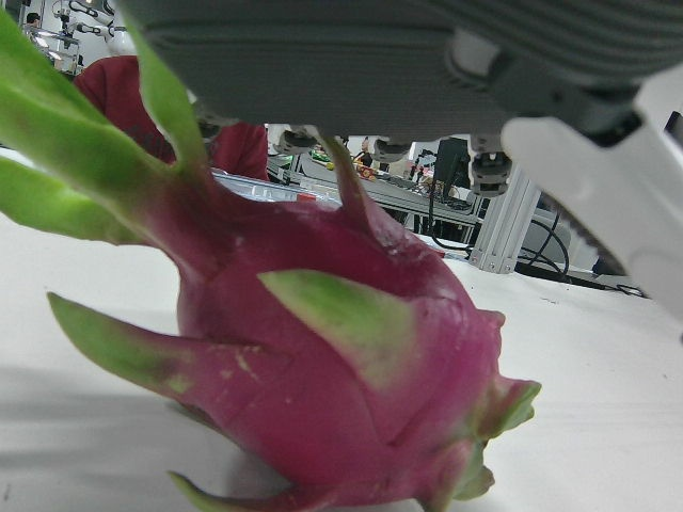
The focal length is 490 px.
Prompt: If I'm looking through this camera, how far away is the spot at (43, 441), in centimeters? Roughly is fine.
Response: Around 17 cm.

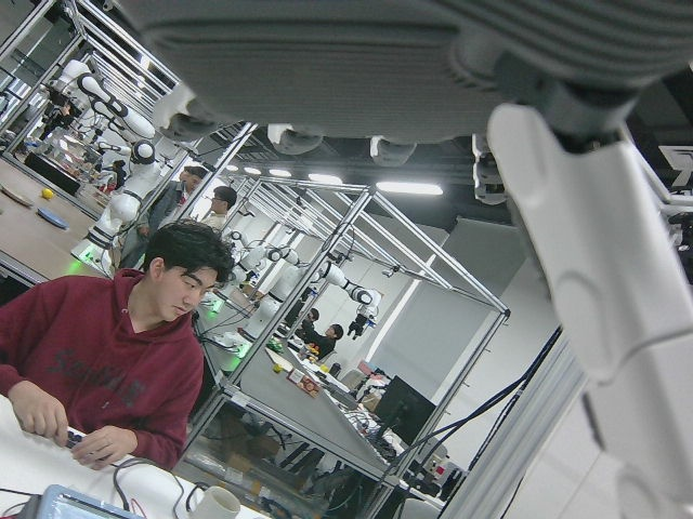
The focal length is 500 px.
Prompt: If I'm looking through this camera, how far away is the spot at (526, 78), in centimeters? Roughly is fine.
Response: Around 9 cm.

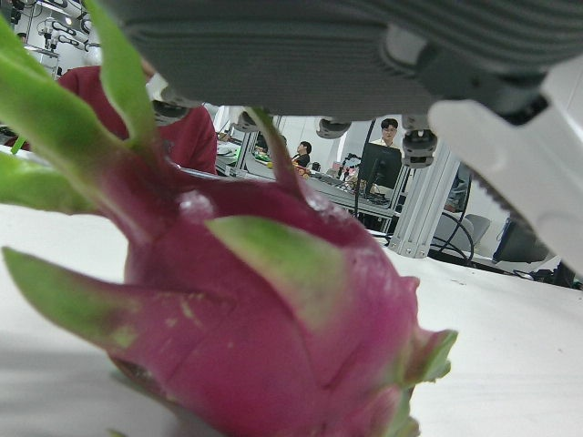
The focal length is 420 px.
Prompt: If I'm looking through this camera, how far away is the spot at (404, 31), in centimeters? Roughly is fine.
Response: Around 8 cm.

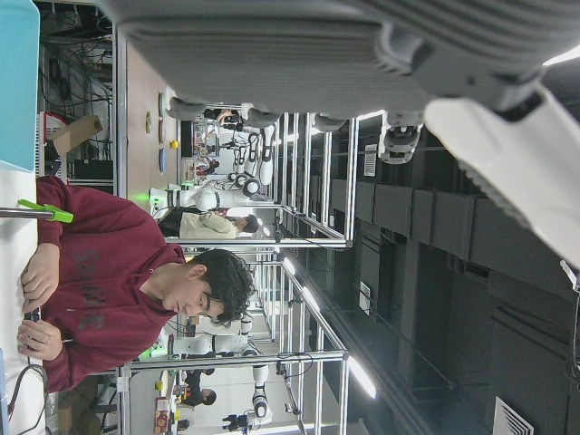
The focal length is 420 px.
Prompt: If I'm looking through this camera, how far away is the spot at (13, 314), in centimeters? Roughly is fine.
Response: Around 94 cm.

